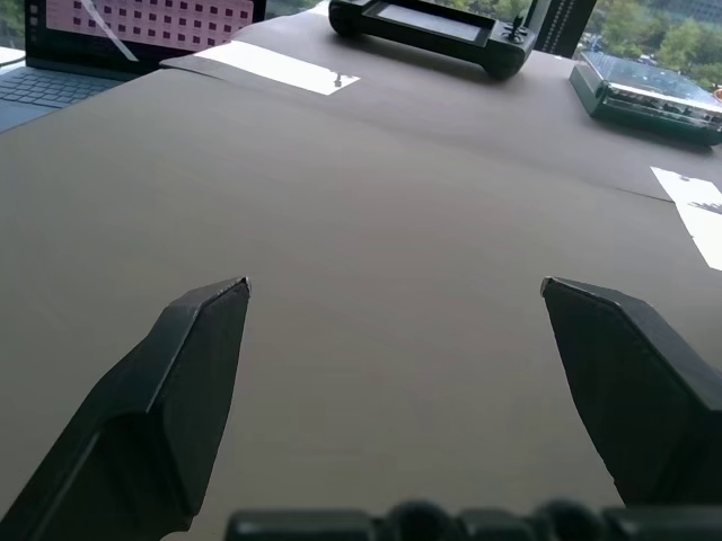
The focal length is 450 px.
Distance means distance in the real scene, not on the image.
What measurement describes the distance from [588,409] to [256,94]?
29.7 cm

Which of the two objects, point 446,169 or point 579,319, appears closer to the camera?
point 579,319

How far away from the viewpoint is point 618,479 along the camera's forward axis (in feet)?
0.23

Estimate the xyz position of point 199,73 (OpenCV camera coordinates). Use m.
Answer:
(-0.117, -0.145, 0.320)

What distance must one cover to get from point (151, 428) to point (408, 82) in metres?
0.40

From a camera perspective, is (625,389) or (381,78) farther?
(381,78)

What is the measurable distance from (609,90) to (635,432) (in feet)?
1.43

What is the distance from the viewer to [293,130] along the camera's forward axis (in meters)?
0.27

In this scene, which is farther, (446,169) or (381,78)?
(381,78)

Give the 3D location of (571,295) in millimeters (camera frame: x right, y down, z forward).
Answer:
(41, 4, 87)

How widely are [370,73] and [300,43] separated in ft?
0.28

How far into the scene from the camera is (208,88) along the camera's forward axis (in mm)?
300

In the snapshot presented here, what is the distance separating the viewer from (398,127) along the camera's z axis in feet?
1.01

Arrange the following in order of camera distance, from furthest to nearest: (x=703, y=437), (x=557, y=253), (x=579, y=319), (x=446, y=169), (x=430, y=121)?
(x=430, y=121) → (x=446, y=169) → (x=557, y=253) → (x=579, y=319) → (x=703, y=437)

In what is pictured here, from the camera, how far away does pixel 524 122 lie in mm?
374

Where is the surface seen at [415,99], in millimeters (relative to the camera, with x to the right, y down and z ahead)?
(45, -142, 363)

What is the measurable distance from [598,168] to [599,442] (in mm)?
301

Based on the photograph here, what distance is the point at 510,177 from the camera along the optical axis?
27.8 centimetres

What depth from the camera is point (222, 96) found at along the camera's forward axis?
294 mm

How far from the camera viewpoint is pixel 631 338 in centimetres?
6.6

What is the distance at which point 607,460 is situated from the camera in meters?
0.07

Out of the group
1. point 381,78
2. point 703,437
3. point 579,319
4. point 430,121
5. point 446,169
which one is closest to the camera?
point 703,437
